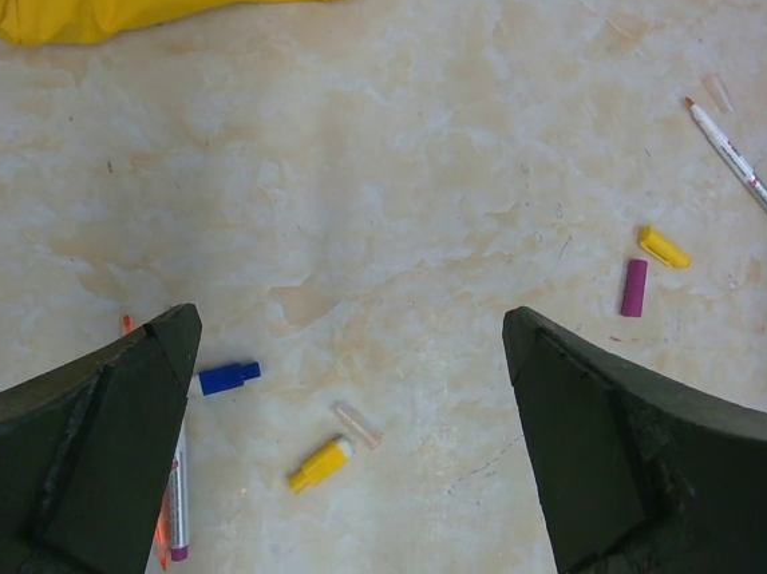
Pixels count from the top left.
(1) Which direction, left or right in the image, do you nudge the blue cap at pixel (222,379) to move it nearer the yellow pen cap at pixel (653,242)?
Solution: right
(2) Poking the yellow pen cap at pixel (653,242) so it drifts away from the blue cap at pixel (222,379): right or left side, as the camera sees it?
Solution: left
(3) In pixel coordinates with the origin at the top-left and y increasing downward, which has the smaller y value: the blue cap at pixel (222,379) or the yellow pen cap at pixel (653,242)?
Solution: the yellow pen cap
